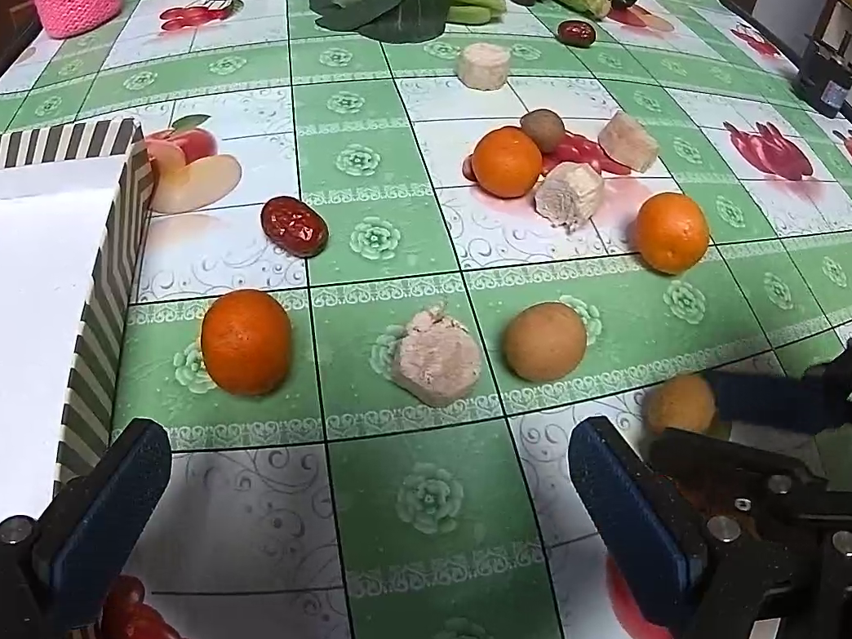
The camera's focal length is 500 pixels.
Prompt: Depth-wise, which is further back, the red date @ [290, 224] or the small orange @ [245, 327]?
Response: The red date

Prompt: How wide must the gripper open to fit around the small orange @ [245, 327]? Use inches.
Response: 1 in

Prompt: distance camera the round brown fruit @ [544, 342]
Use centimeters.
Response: 15 cm

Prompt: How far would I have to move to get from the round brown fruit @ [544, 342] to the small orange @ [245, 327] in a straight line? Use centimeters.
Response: 9 cm

